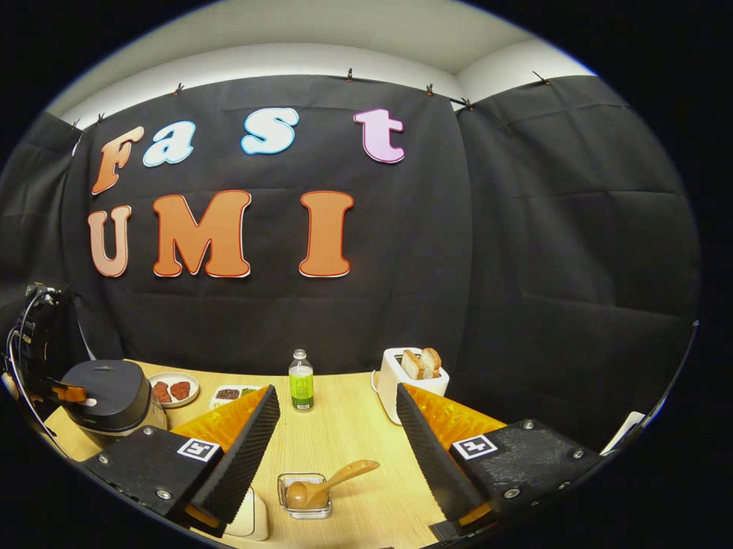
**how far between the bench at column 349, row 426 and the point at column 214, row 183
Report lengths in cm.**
I'd say 90.8 cm.

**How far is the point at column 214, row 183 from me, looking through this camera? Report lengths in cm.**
Approximately 63.5 cm.

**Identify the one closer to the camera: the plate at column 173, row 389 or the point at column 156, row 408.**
Pretty sure it's the point at column 156, row 408.

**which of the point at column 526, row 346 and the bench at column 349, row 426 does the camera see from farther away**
My answer is the point at column 526, row 346.

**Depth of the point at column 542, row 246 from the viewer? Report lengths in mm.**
636 mm from the camera.

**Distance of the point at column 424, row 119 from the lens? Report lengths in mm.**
That's 809 mm.

